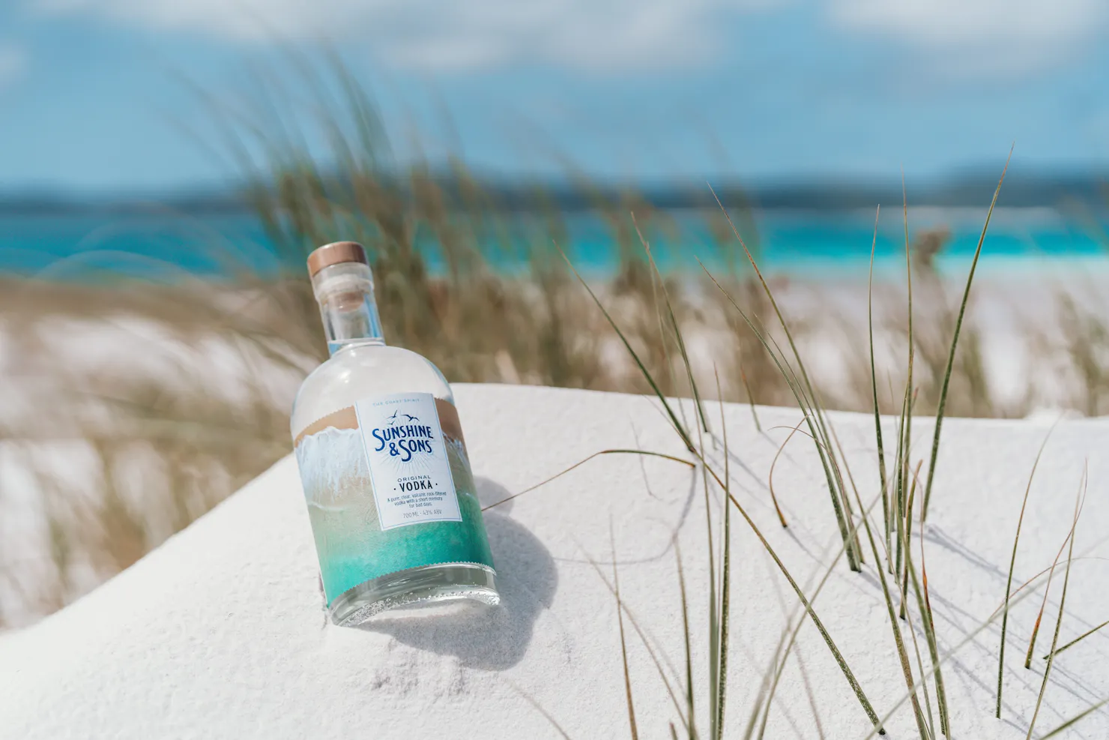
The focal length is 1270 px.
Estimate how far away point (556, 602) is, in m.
0.749
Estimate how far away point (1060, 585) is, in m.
0.754
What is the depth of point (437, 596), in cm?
71.7
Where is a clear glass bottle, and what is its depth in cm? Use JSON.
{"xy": [384, 462], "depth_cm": 71.8}
